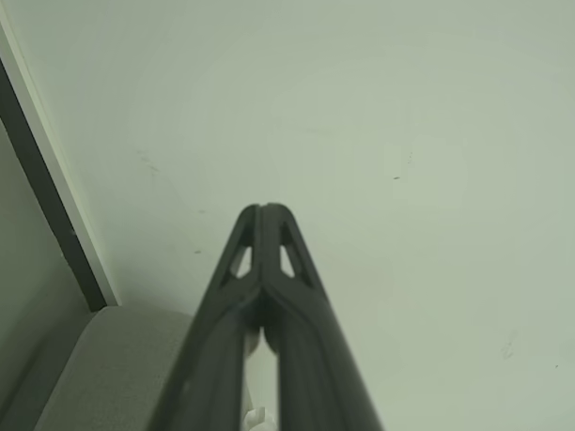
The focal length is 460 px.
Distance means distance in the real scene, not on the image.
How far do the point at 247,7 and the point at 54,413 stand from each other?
606mm

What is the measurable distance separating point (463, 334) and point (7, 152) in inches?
34.62

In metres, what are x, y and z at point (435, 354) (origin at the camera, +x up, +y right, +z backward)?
(-0.284, 0.303, -0.946)

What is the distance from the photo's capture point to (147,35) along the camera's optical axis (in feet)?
1.892

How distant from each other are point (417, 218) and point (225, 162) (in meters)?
0.325

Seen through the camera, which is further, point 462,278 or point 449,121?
point 462,278

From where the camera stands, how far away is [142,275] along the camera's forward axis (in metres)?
0.832

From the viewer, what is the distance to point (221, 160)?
691 millimetres

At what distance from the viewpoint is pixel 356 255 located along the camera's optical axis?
31.62 inches

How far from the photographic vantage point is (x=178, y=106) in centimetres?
63.7

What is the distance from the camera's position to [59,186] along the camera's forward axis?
2.301 ft

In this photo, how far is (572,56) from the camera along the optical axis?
0.592m

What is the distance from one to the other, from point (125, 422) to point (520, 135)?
68.1 cm

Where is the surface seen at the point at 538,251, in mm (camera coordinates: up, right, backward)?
(-60, 422, -779)

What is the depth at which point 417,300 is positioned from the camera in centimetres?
86.4

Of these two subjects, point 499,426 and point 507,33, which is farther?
point 499,426
